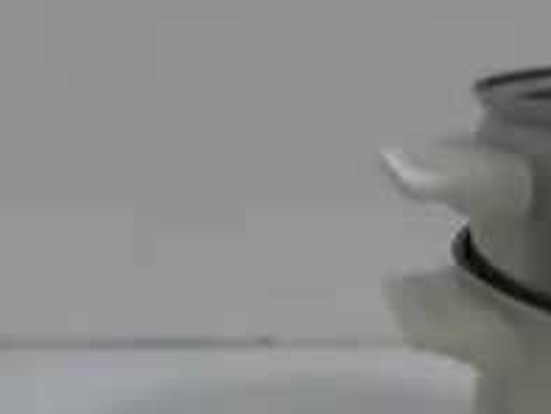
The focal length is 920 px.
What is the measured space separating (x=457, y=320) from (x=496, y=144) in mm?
68

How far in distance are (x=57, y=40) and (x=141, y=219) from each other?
0.479 feet

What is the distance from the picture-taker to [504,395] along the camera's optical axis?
14.98 inches

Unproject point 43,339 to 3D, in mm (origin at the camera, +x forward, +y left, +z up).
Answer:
(713, 185, -105)

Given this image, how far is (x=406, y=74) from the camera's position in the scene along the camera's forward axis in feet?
2.295

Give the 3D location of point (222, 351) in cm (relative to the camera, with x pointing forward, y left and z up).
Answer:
(71.5, 4.2, -11.2)

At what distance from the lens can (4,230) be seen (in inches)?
27.28

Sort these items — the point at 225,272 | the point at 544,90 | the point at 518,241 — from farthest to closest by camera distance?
the point at 225,272
the point at 544,90
the point at 518,241

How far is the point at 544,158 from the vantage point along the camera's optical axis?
1.144 feet

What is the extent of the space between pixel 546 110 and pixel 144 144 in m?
0.393

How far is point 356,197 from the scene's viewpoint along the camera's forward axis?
0.714m

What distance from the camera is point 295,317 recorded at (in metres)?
0.729

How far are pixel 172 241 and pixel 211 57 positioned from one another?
0.139 meters

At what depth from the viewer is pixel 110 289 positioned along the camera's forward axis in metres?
0.710

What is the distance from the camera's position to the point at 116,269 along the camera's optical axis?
70.8 centimetres

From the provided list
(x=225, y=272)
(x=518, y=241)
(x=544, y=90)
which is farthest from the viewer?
(x=225, y=272)

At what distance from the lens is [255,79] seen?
69.0cm

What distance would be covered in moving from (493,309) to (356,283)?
35.8cm

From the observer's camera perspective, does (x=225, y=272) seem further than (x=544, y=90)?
Yes

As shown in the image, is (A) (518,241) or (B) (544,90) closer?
(A) (518,241)

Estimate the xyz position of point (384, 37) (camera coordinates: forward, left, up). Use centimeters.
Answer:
(69.3, -7.1, 11.6)
